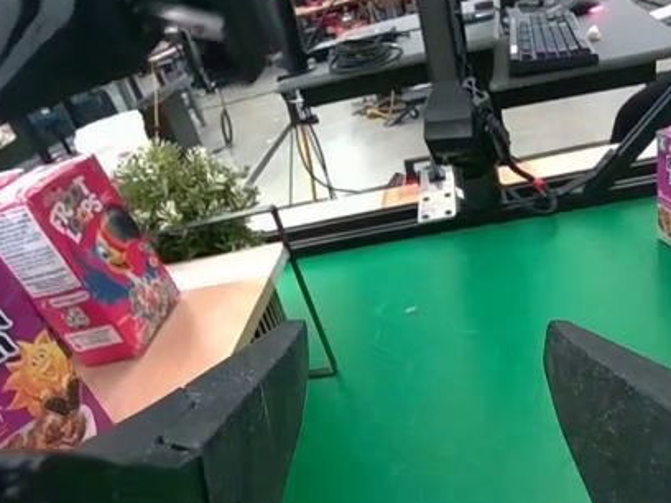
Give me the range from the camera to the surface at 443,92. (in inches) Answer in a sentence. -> The surface at 443,92 sits 23.3 in from the camera.
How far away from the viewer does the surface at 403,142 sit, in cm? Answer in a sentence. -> The depth of the surface at 403,142 is 338.9 cm.
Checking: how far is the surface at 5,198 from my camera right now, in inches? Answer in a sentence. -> The surface at 5,198 appears at a camera distance of 12.3 in.
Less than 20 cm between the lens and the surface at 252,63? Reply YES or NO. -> NO
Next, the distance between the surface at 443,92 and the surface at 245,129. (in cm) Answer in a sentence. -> A straight line from the surface at 443,92 to the surface at 245,129 would be 394.5 cm long.
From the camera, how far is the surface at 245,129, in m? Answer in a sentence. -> The surface at 245,129 has a depth from the camera of 4.362 m.
